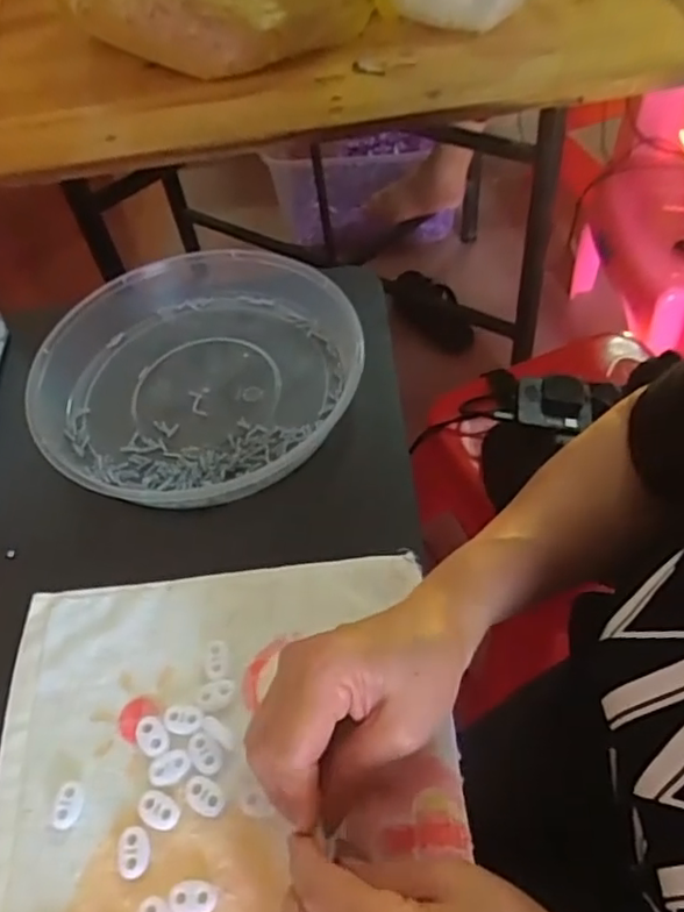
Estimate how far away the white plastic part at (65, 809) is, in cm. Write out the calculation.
Edges: (75, 781), (61, 831)
True size ~ 2.7 cm
Size in the image = sqrt((75 - 61)**2 + (831 - 781)**2) = 52 px
Focal length ~ 730 px
Depth = focal length * true size / size in the image = 730 * 2.7 / 52 = 37.9 cm
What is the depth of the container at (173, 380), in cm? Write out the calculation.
Edges: (26, 378), (359, 378)
True size ~ 24.4 cm
Size in the image = 359 - 26 = 333 px
Depth = focal length * true size / size in the image = 730 * 24.4 / 333 = 53.5 cm
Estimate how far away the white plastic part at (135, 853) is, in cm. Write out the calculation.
Edges: (134, 825), (133, 880)
True size ~ 2.6 cm
Size in the image = sqrt((134 - 133)**2 + (880 - 825)**2) = 55 px
Depth = focal length * true size / size in the image = 730 * 2.6 / 55 = 34.5 cm
